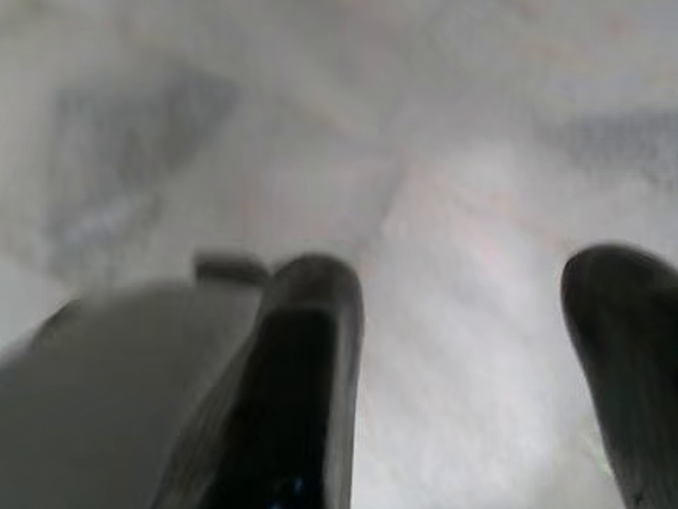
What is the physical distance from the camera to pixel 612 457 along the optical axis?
0.273 ft

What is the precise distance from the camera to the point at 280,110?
59.7 cm

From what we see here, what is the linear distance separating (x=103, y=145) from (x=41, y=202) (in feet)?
0.281

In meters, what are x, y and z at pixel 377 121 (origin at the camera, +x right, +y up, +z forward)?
(0.037, 0.124, 0.588)

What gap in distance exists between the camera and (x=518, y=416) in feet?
1.934

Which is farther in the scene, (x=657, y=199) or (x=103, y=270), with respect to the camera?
(x=103, y=270)

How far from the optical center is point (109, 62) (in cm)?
61.4

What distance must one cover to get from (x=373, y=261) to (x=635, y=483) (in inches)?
20.52

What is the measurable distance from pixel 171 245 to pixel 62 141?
0.482 feet

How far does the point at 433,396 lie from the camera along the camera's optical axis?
0.598m

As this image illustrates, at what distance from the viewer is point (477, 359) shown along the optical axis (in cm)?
59.1

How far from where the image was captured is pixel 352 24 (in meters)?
0.586

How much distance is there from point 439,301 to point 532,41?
258 mm

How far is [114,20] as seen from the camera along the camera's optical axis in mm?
611

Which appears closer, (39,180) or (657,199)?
(657,199)

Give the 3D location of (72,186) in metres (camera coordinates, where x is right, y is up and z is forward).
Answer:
(-0.259, 0.066, 0.628)

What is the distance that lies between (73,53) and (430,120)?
34.8cm

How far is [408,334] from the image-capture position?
0.596m

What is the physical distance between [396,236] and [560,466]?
27.1 centimetres

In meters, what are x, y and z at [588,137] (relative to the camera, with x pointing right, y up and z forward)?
(0.232, 0.109, 0.569)
